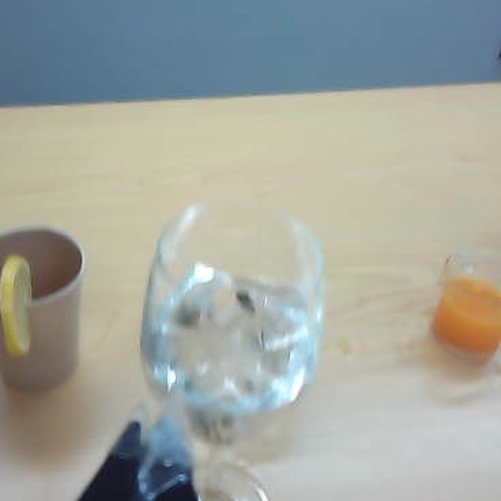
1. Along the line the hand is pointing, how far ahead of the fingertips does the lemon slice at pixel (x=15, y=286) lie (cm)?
21.1
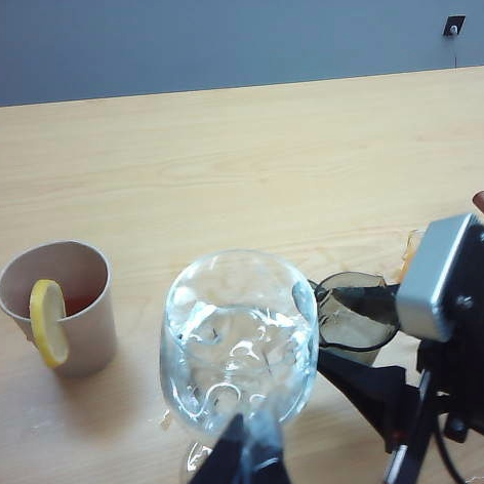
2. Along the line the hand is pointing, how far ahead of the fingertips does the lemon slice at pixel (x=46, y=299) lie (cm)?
17.4
